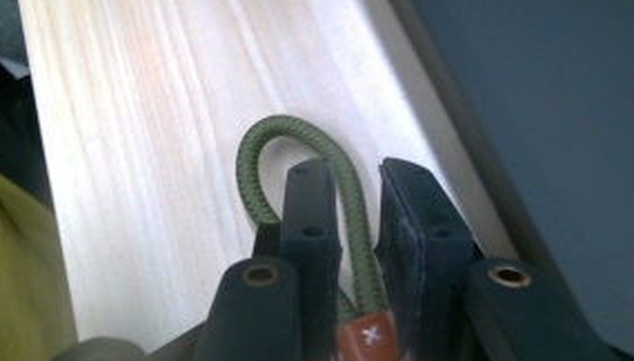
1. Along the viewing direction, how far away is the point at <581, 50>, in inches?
Approximately 5.8 in.
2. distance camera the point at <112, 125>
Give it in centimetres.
Approximately 16.9 cm.
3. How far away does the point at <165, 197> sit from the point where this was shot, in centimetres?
Approximately 15.8 cm.
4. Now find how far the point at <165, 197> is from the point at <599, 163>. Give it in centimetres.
Approximately 13.2 cm.
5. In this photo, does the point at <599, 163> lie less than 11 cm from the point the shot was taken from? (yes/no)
No.
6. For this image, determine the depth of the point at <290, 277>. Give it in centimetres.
Approximately 6.9 cm.
